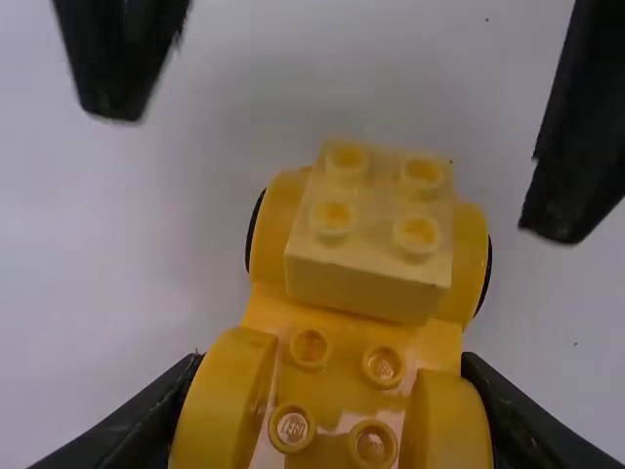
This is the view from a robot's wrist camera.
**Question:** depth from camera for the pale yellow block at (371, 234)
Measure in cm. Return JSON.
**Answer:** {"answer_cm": 7.4}

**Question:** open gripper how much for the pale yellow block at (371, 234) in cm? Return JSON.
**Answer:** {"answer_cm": 3.1}

